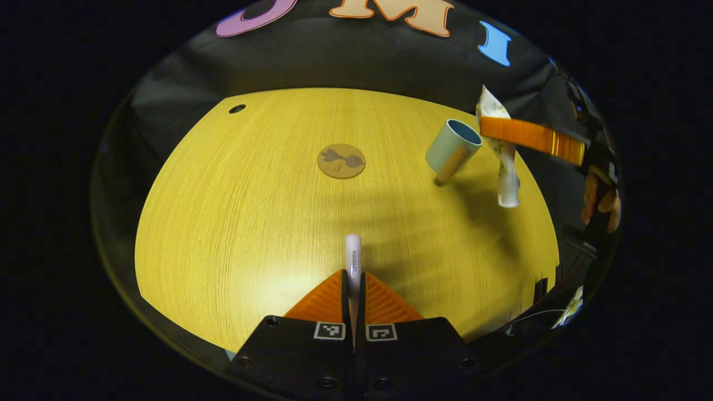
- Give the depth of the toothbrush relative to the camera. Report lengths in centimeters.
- 14.1 centimeters
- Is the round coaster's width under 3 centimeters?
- No
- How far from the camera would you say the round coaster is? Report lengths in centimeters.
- 28.3 centimeters
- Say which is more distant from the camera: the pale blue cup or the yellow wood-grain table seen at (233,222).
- The pale blue cup
